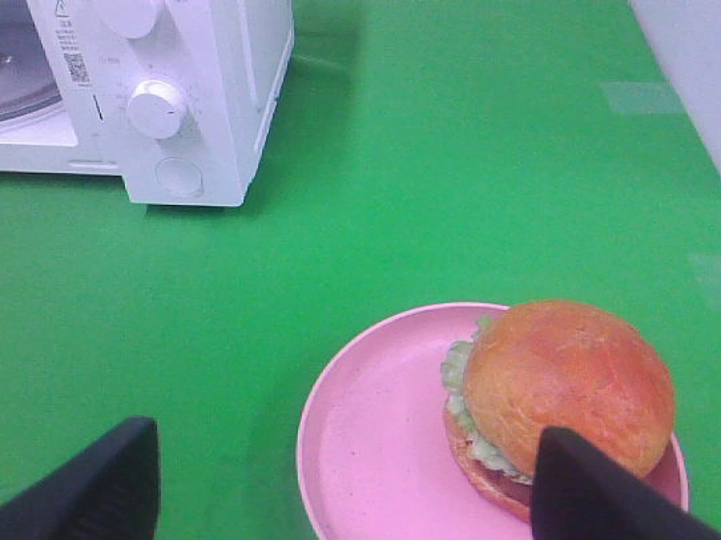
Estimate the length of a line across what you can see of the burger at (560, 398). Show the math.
True size ~ 12.0 cm
Opposite edges: (448, 441), (662, 360)
Size in pixels = sqrt((662 - 448)**2 + (441 - 360)**2) = 229 px
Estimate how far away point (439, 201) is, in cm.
55.0
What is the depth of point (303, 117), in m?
0.635
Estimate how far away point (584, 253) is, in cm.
50.5
